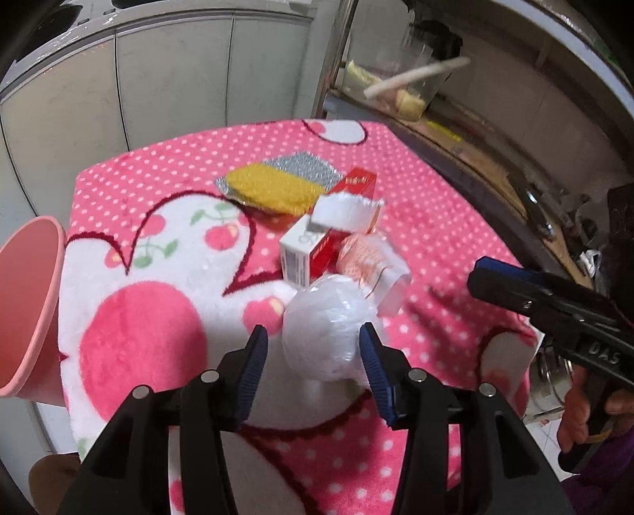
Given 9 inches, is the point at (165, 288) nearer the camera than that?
yep
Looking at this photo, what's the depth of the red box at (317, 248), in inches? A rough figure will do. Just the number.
6
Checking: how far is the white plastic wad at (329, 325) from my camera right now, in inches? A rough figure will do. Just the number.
5
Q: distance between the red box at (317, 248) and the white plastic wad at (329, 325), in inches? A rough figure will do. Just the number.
2
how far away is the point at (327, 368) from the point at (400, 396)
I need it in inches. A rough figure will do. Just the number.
2
